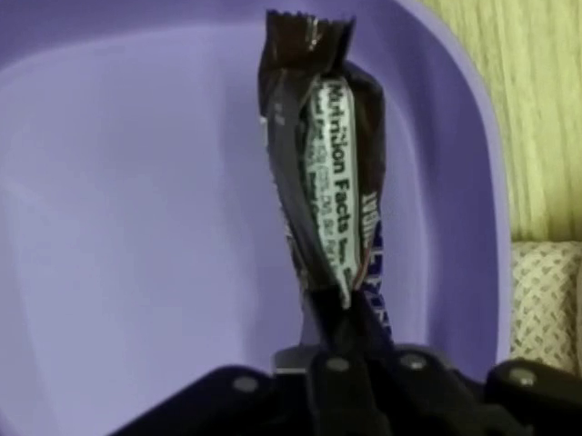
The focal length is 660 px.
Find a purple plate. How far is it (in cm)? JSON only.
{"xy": [71, 276], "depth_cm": 21.7}
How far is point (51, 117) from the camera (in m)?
0.203
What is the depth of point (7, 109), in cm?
20.4
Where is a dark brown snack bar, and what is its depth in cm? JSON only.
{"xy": [322, 99], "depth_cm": 14.7}
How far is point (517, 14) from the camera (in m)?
0.190
